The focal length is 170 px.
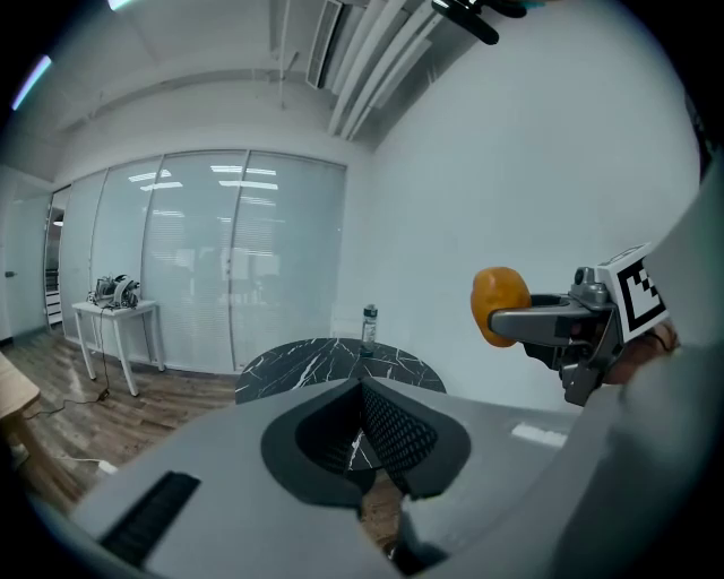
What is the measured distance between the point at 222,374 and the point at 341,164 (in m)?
2.644

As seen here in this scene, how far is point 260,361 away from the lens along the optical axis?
25.68 inches

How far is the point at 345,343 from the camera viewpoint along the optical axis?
96.6 cm

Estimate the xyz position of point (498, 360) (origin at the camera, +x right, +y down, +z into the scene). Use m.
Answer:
(0.520, 0.267, 0.520)

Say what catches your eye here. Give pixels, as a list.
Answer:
- orange food (498, 303)
- water bottle (369, 322)
- white side table (113, 318)

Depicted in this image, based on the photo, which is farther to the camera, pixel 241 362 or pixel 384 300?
pixel 241 362

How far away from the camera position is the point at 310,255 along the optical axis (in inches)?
65.41

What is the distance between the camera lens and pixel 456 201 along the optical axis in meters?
0.742

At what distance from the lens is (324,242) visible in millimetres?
1694

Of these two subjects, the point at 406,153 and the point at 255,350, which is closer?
the point at 406,153

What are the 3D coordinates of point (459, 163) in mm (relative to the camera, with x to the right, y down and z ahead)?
(513, -662, 697)

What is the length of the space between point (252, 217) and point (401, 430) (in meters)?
1.884

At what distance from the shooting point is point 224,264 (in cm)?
136.9

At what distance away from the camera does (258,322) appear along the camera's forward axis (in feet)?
5.084

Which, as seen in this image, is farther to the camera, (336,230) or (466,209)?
(336,230)

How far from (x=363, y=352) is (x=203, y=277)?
1669 mm

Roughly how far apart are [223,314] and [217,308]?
0.087 metres

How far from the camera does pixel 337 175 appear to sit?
165.1 centimetres
